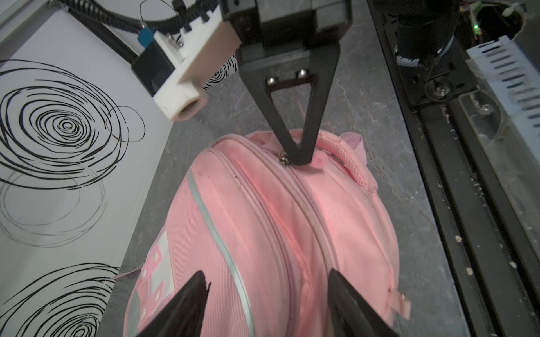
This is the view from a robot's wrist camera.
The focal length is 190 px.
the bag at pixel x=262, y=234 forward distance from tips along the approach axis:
0.045 m.
